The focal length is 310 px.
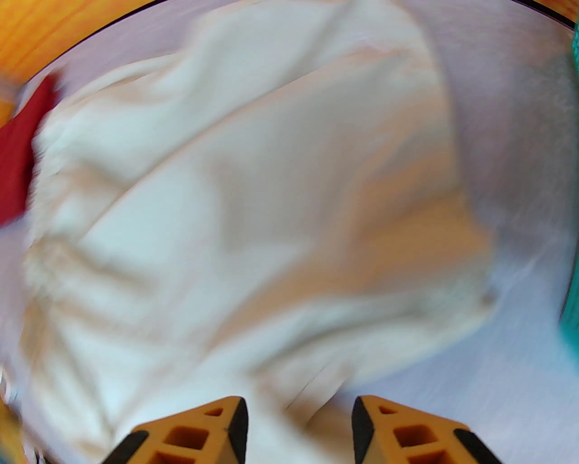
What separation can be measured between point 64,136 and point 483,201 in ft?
1.36

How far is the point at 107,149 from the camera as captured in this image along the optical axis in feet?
0.77

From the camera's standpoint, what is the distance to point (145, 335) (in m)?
0.21

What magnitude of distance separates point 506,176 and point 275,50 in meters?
0.19

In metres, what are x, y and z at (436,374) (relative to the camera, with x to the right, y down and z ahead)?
(0.091, 0.079, 0.162)

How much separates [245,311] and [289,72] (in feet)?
0.56

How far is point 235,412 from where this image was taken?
2.93 inches

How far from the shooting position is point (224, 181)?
0.658 feet

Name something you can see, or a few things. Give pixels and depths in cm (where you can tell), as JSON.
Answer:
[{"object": "shirt", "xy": [18, 158]}, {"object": "shorts", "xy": [248, 203], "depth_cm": 19.6}]

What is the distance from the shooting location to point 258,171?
195 millimetres

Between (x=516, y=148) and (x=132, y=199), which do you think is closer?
(x=516, y=148)

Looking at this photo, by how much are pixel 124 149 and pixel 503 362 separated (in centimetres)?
33.9

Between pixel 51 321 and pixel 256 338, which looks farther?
pixel 51 321

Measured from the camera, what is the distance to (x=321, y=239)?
18.4 centimetres

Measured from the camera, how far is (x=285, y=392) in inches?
7.25

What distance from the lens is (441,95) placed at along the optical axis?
167 mm

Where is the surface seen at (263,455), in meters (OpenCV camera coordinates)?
(-0.021, 0.153, 0.185)

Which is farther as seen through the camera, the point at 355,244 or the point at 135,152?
the point at 135,152
